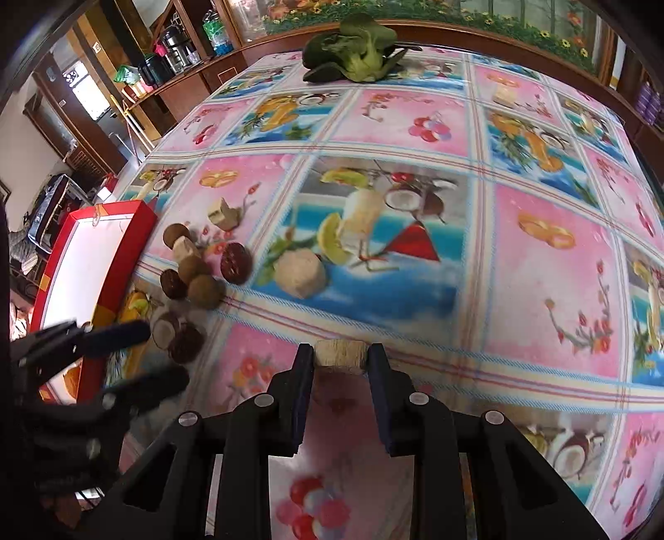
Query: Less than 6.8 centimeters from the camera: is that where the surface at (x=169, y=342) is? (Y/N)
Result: N.
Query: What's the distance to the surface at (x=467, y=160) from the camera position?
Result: About 17.0 centimeters.
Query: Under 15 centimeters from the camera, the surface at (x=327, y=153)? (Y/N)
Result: N.
